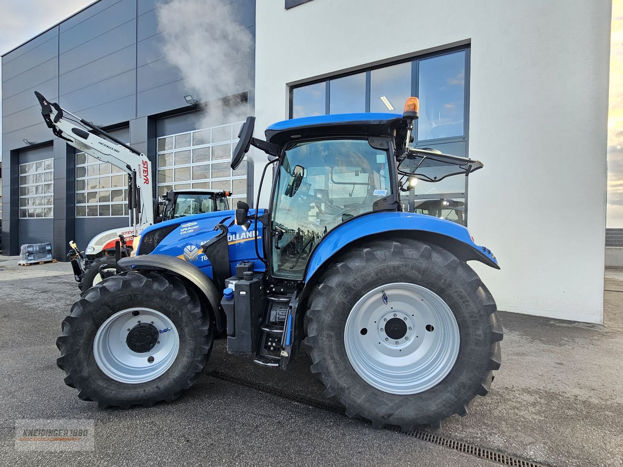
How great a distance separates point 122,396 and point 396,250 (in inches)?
87.9

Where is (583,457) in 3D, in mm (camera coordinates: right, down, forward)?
(1669, 1371, 1959)

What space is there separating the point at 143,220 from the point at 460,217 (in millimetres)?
7059

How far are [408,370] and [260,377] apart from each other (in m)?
1.40

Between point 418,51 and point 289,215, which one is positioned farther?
point 418,51

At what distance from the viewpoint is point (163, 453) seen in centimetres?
193

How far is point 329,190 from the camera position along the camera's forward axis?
2.63 m

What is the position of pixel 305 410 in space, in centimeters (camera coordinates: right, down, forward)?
(-5, 133, 240)

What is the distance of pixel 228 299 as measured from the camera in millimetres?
2490

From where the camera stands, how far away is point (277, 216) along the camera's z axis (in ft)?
8.95

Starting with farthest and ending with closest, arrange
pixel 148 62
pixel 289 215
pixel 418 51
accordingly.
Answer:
pixel 148 62 > pixel 418 51 > pixel 289 215

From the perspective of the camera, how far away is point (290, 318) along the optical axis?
2.36 metres

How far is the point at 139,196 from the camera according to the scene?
7558mm

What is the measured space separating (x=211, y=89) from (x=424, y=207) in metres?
6.99

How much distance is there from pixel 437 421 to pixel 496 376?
1323 millimetres

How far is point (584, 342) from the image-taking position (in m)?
4.04

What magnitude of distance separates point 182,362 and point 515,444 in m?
2.35

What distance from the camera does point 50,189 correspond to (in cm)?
1467

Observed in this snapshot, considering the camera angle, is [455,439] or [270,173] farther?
[270,173]

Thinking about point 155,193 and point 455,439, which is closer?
point 455,439

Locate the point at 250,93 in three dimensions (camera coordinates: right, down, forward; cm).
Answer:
(-162, -372, 850)

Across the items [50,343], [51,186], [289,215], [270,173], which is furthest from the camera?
[51,186]

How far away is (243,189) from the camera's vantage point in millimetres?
9321
